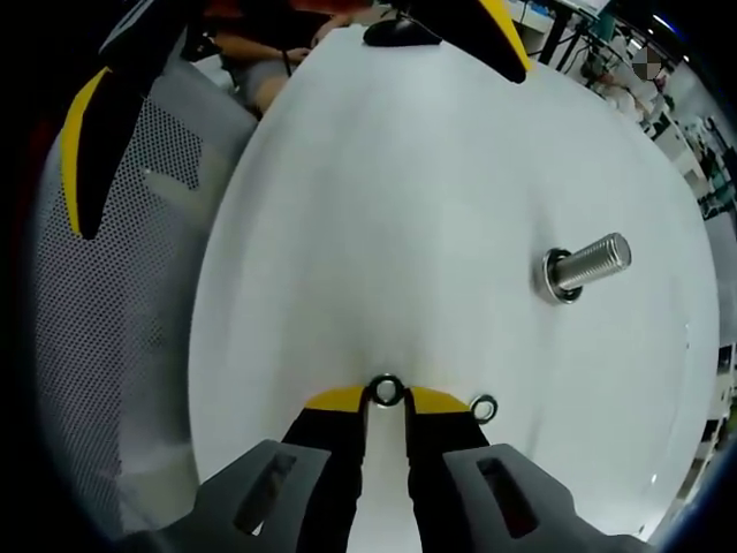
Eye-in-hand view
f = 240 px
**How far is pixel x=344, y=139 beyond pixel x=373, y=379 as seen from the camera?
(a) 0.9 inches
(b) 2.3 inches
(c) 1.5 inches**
c

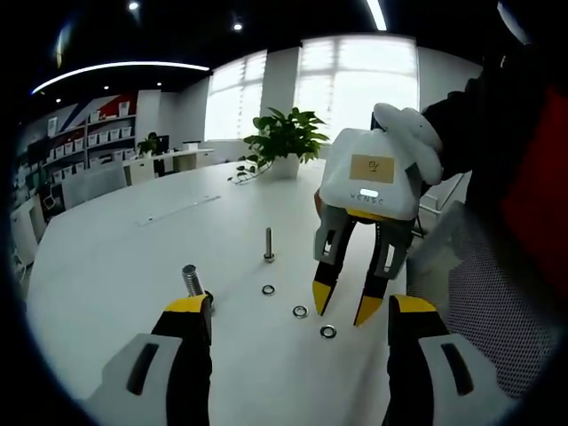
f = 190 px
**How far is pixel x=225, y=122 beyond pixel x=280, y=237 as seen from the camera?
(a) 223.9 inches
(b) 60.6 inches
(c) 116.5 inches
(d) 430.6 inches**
c

